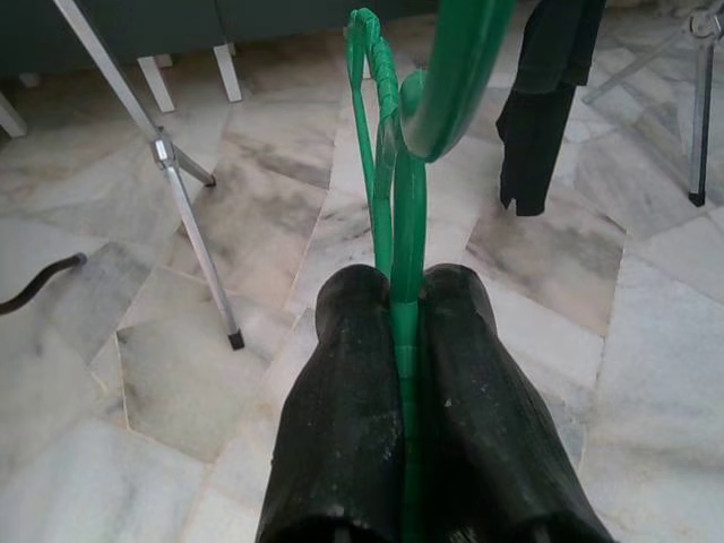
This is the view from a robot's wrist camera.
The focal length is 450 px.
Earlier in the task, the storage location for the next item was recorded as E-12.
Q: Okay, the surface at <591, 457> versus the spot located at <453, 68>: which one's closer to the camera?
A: The spot located at <453, 68>
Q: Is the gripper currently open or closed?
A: The gripper's fingers are closed.
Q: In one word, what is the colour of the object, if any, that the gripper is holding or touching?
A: Green
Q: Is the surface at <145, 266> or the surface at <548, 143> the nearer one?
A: The surface at <548, 143>
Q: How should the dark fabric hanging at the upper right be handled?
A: It should be grasped gently and lifted slowly so that it does not snag or tear.
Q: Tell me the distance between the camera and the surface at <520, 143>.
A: 78.5cm
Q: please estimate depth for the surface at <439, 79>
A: 6.4cm
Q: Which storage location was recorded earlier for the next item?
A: Location E-12
